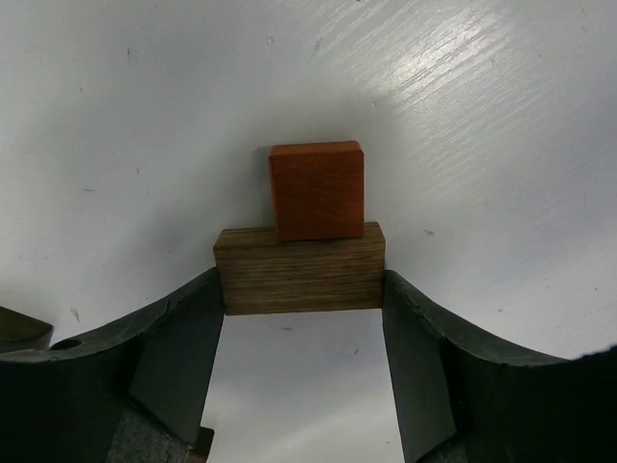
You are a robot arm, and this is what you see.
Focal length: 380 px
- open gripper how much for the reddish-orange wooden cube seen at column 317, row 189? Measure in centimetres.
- I'd estimate 2.9cm.
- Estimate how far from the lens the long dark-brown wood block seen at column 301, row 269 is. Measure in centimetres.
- Close to 13.3cm.
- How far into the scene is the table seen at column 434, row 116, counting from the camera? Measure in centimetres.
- About 12.5cm.
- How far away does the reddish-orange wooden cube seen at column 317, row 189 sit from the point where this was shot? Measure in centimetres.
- Depth: 12.2cm.
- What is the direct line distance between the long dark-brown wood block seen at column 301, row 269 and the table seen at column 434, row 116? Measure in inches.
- Somewhere around 2.7in.
